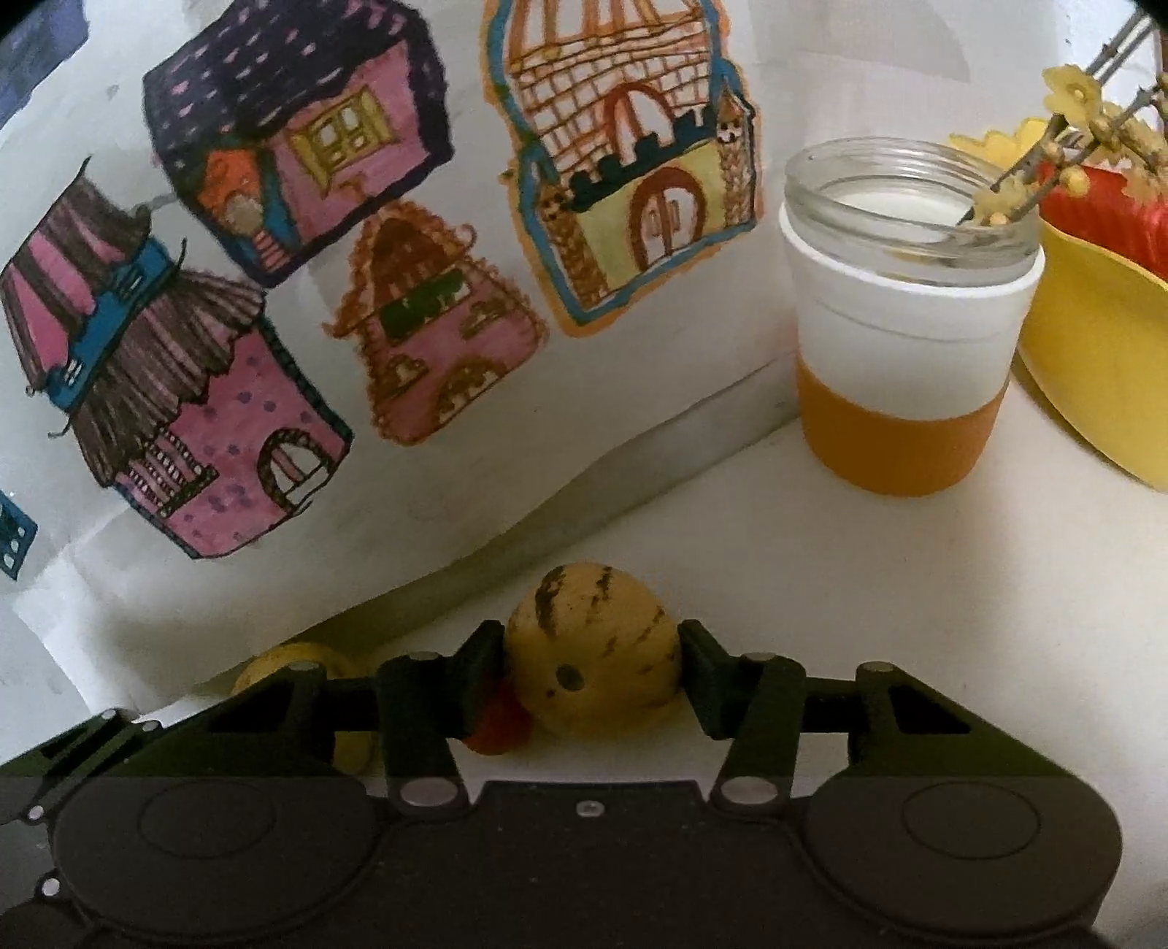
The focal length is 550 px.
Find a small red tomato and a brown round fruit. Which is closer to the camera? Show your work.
Small red tomato: pixel (504, 726), depth ≈ 15.4 cm
Brown round fruit: pixel (593, 650), depth ≈ 11.5 cm
Comparison: 11.5 < 15.4
Closer: brown round fruit
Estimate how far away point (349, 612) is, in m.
0.181
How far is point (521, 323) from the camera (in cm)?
13.5
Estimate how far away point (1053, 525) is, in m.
0.147
